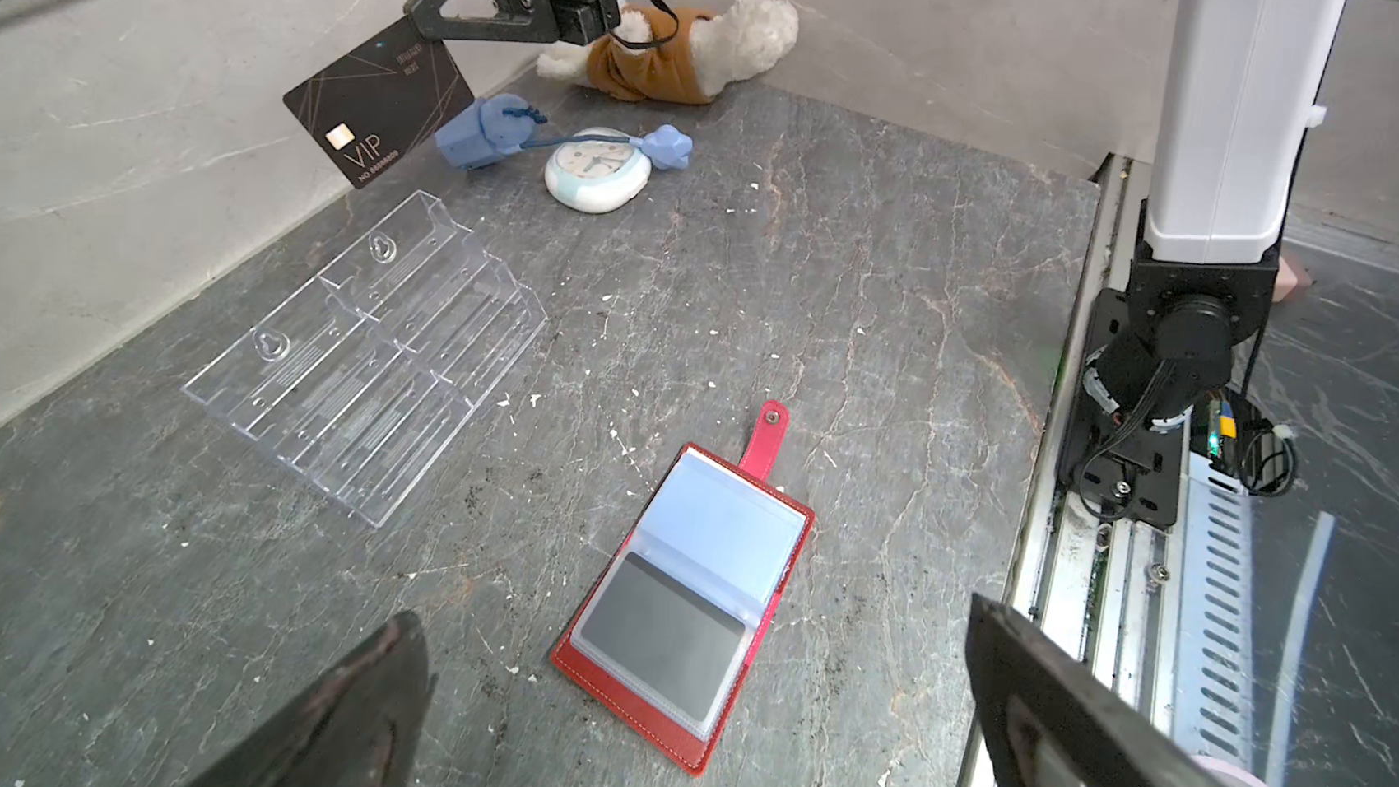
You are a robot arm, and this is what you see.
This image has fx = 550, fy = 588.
If this camera image were flipped horizontally once, which side of the small white clock at pixel (597, 174) would the black VIP card at pixel (377, 101) be on: left or right?
Answer: right
In a list sorted by increasing x-coordinate, would an object exactly at the image centre come before or after the black VIP card at pixel (377, 101)?
Answer: after
